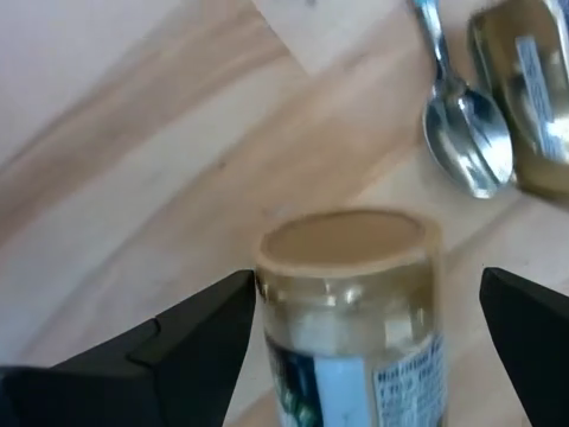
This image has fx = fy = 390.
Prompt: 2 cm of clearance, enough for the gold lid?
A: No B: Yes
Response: A

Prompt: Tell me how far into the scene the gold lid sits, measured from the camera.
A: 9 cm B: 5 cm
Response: A

